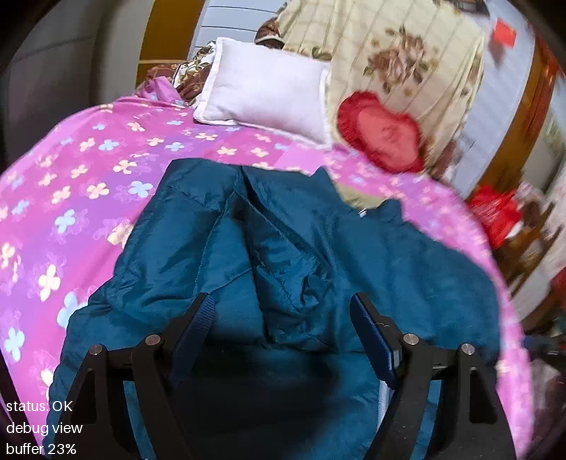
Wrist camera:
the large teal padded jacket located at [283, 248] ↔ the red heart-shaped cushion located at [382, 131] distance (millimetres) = 834
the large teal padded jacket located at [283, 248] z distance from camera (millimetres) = 161
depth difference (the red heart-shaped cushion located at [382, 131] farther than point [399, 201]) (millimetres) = 385
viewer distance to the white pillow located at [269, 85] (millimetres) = 513
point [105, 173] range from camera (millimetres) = 250
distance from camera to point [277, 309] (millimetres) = 148
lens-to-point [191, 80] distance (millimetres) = 563
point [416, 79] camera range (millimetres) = 610
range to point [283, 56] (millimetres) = 536
